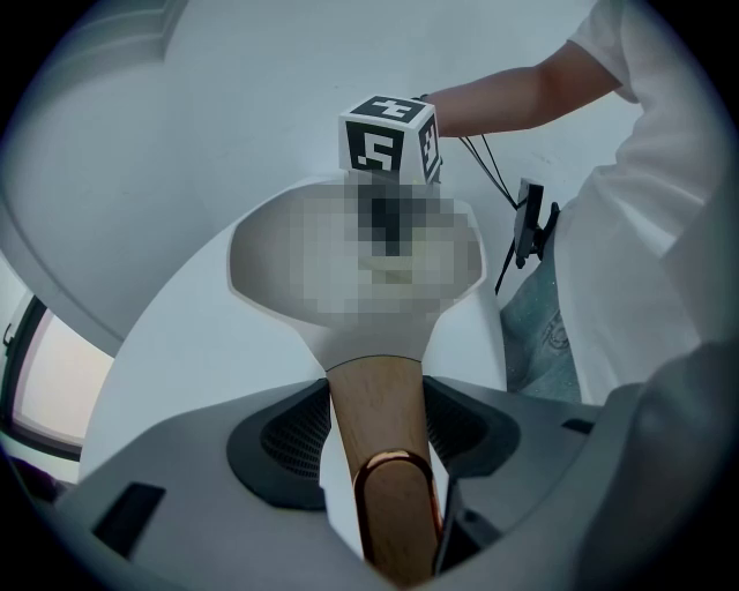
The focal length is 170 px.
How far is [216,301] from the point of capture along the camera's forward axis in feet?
0.766

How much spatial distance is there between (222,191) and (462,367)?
1.220m

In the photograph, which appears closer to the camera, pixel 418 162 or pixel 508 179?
pixel 418 162

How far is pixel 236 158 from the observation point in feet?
1.787

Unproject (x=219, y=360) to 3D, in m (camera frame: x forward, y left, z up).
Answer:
(0.182, 0.202, -0.089)

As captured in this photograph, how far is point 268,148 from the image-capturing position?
509mm

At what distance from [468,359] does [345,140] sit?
0.930ft

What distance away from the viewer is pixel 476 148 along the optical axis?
39.2cm

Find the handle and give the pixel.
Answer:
[381,428]

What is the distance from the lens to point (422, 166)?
131 mm

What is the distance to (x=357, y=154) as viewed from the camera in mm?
144

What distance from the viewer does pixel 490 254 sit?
64.4 cm

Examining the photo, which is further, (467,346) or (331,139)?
(331,139)

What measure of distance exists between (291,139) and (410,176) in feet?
2.146

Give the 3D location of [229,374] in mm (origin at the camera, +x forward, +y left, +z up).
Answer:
(175, 181, -103)

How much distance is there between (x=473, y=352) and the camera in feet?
0.672

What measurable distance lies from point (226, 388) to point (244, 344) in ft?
0.202

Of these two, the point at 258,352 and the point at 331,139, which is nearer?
the point at 258,352
